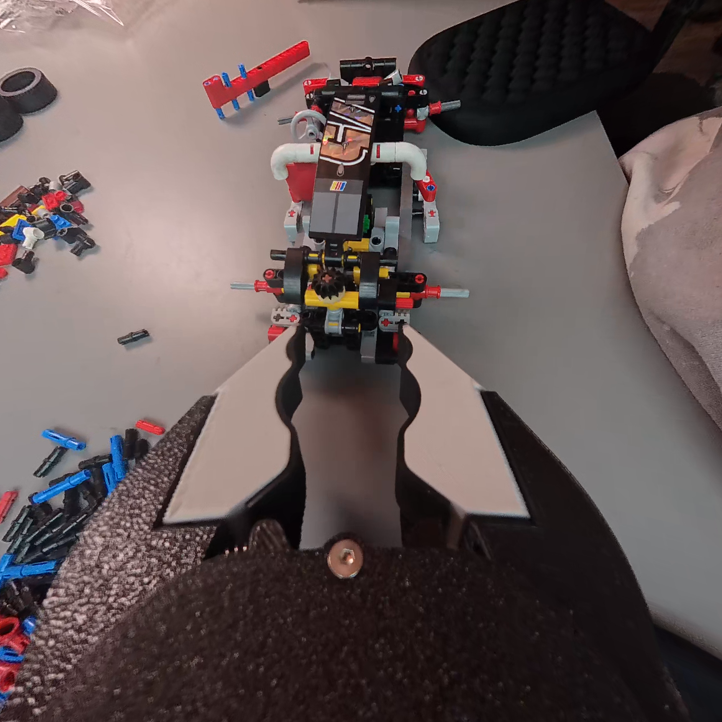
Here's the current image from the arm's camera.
pixel (50,37) camera depth = 32.6 cm
estimated 3D distance, pixel (79,12) to pixel (644,55) = 55.9 cm
further back: pixel (698,201) or pixel (105,115) = pixel (105,115)
pixel (286,402) distance from lens = 9.5 cm
pixel (714,535) observed depth = 13.6 cm
viewer distance to pixel (79,12) = 34.1 cm
